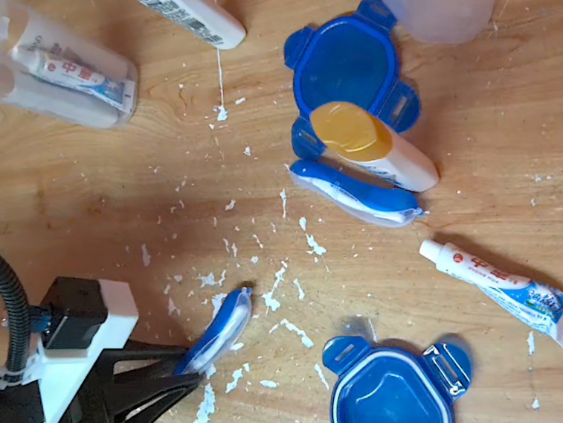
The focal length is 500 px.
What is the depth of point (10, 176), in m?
0.559
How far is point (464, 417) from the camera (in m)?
0.319
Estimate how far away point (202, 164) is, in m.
0.440
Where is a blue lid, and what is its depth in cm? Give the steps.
Pixel: (343, 59)
Opposite edges: (294, 92), (398, 60)
Apparent span = √((398 − 294)² + (92 − 60)²) = 109 px
Real span ≈ 8.6 cm
Depth = focal length × real span ÷ apparent span = 500 × 8.6 ÷ 109 = 39.4 cm
